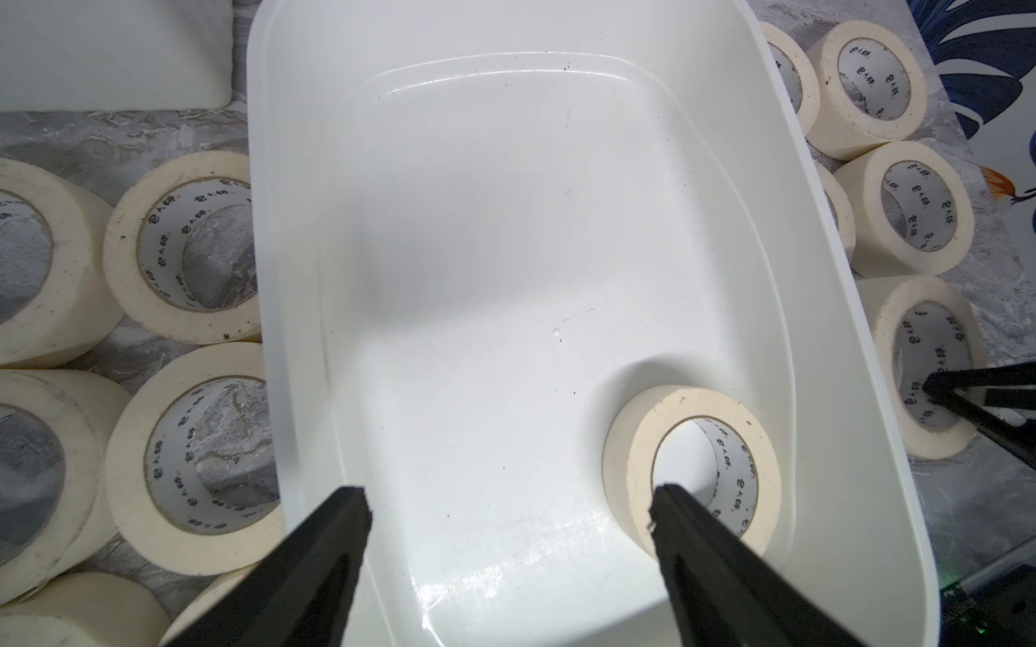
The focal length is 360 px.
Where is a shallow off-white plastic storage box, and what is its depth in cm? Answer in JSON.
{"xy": [544, 225], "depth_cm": 29.1}
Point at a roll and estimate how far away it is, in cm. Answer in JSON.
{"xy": [868, 70], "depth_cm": 36.0}
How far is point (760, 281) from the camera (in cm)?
27.4
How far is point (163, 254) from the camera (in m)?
0.23
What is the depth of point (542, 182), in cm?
29.7
